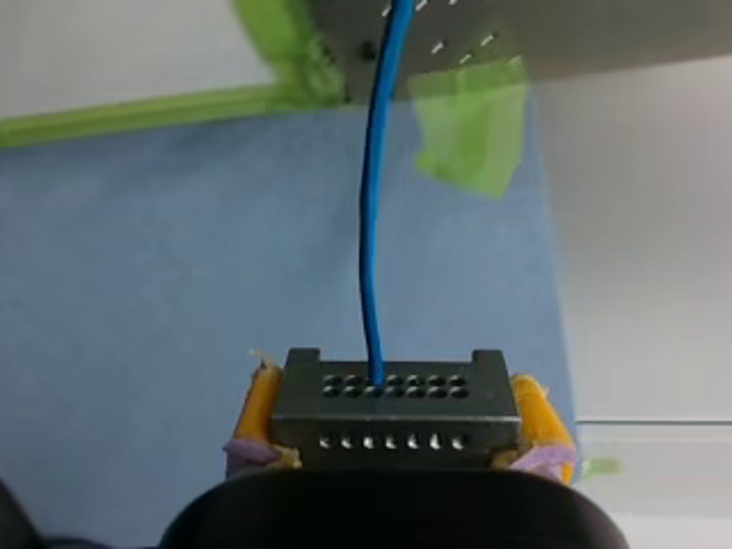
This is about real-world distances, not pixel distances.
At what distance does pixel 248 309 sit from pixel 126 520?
0.341m

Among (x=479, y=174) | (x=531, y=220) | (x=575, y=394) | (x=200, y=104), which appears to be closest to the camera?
(x=479, y=174)

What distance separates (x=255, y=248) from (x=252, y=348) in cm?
11.5

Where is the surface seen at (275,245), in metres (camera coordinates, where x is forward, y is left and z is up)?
(0.654, 0.085, 0.027)

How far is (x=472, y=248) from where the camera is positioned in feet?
2.116

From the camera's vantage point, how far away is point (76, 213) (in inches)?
25.39

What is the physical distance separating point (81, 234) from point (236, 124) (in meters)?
0.188

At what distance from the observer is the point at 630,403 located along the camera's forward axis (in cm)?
76.0

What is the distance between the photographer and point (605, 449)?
78.7 cm

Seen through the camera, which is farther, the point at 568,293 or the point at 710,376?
the point at 710,376

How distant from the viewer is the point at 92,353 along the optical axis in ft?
2.359

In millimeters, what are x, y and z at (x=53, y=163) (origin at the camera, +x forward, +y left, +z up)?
(618, 273, 97)

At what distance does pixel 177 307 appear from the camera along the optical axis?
0.690 meters

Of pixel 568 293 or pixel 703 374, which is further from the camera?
pixel 703 374

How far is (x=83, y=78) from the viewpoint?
49.3 cm

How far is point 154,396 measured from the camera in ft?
2.424

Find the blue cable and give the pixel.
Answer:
(369,229)

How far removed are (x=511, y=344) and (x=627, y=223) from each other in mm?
190

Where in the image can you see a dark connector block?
[392, 401]
